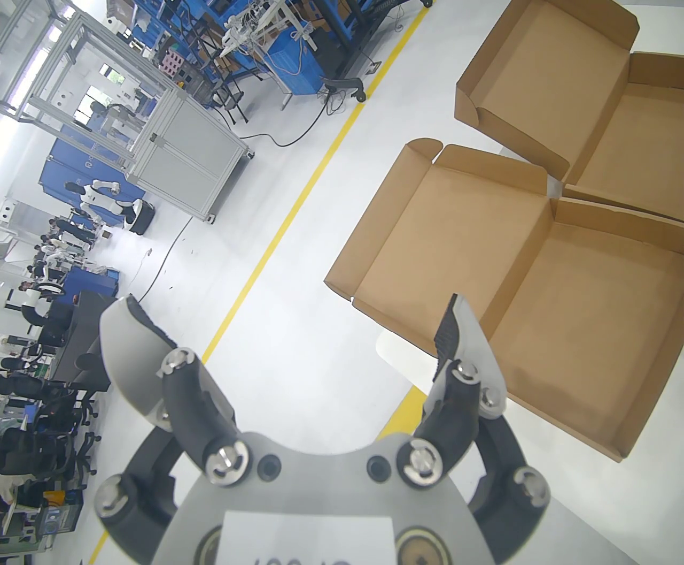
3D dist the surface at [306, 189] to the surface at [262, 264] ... 0.64 m.
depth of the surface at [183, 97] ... 2.05 m.
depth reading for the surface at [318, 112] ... 2.10 m.
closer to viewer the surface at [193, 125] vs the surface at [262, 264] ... The surface at [262, 264].
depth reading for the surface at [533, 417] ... 0.37 m.
